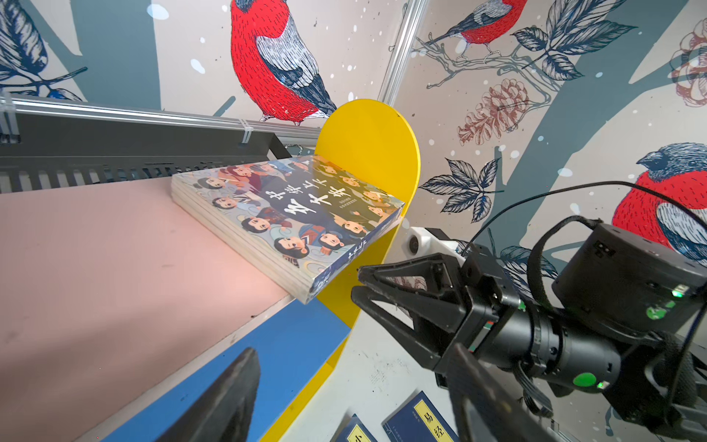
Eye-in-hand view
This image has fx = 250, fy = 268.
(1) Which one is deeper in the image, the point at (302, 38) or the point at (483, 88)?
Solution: Looking at the point at (483, 88) and the point at (302, 38), the one further back is the point at (483, 88).
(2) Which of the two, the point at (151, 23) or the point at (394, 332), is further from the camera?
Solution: Comparing the point at (394, 332) and the point at (151, 23), the more distant object is the point at (151, 23).
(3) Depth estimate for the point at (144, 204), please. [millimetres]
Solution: In this image, the depth of the point at (144, 204) is roughly 228 mm.
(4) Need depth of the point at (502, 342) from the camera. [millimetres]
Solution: The point at (502, 342) sits 183 mm from the camera.
